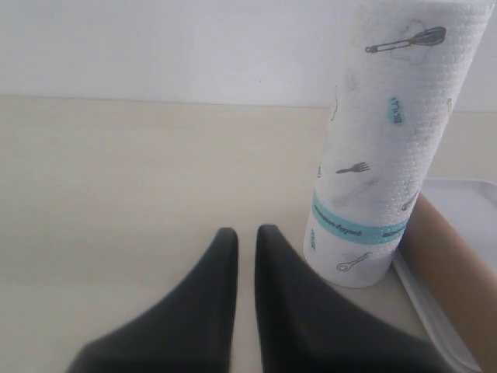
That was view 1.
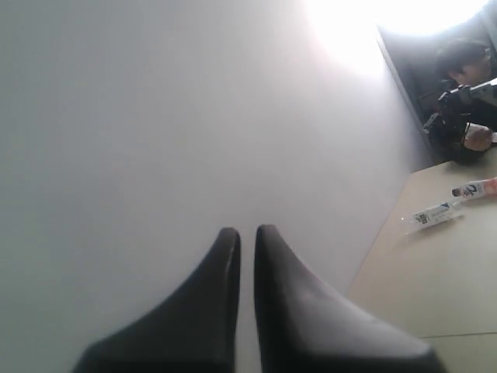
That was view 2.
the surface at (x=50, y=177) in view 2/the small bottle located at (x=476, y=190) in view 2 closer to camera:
surface at (x=50, y=177) in view 2
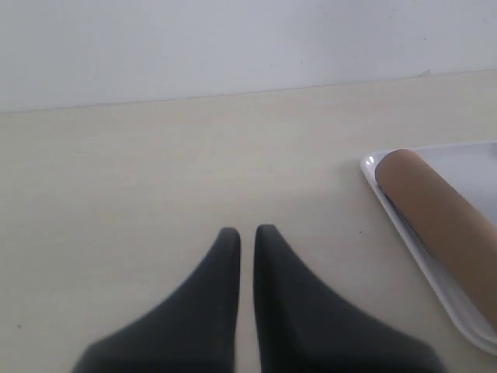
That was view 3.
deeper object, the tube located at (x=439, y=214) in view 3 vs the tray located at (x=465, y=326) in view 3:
tube
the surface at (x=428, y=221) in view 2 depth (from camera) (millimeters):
1344
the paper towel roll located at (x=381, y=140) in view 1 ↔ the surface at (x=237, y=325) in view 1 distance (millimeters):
179
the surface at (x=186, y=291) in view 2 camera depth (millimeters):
78
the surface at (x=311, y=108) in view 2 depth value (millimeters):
1428
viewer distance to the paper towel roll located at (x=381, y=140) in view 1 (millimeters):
260
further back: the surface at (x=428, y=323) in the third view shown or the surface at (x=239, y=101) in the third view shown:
surface at (x=239, y=101) in the third view shown
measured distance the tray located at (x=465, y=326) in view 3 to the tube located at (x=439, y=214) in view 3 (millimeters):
91
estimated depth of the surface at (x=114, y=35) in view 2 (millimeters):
813
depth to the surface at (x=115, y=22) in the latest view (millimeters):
587
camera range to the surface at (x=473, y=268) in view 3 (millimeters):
299
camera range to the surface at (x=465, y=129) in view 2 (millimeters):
1775
